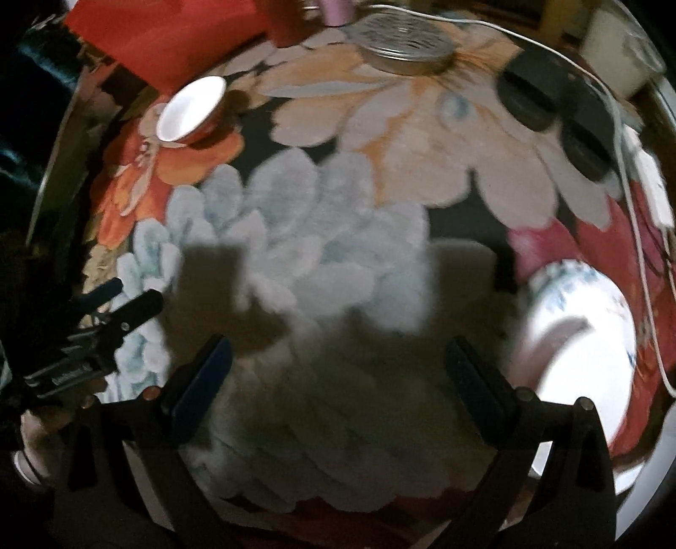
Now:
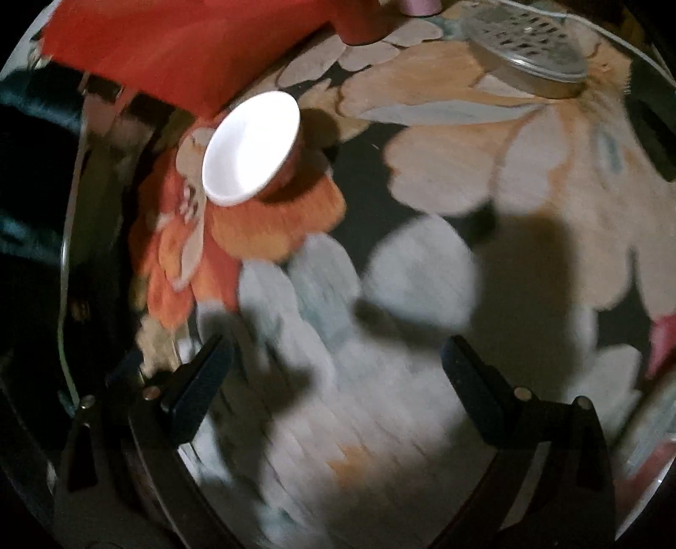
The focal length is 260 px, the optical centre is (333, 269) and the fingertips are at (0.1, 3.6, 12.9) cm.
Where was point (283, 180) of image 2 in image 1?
[205, 130]
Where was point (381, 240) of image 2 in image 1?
[260, 164]
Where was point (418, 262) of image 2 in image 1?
[279, 175]
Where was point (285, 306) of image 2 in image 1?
[195, 212]
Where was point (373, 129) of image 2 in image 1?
[271, 101]
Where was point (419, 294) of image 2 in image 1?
[277, 193]
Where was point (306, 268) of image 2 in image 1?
[212, 185]
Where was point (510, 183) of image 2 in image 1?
[354, 126]
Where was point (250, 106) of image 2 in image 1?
[196, 85]
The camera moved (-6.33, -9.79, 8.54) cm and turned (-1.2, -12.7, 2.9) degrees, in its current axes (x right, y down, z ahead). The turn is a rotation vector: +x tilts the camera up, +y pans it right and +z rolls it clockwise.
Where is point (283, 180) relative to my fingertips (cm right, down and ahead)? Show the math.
Same point in image 1: (205, 130)
Lens distortion: too large to triangulate
Depth by eye ≈ 19.4 cm
Right of the camera ≈ -4.0 cm
Down from the camera ≈ -7.0 cm
Offset = (right, down, depth) - fingertips = (-4.0, -7.0, 19.4) - (0.1, 3.6, 12.9) = (-4.1, -10.6, 6.5) cm
Is that point where the fingertips would close? no
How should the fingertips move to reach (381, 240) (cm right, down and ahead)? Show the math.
Same point in image 1: (260, 164)
Lens distortion: too large to triangulate
Depth by eye ≈ 18.8 cm
Right of the camera = (x - centre x) · depth / focal length = (381 - 333) · 18.8 / 260 = 3.5 cm
Down from the camera = (y - centre y) · depth / focal length = (240 - 269) · 18.8 / 260 = -2.1 cm
Offset = (right, down, depth) - fingertips = (3.5, -2.1, 18.8) - (0.1, 3.6, 12.9) = (3.4, -5.7, 5.9) cm
Is that point where the fingertips would close? no
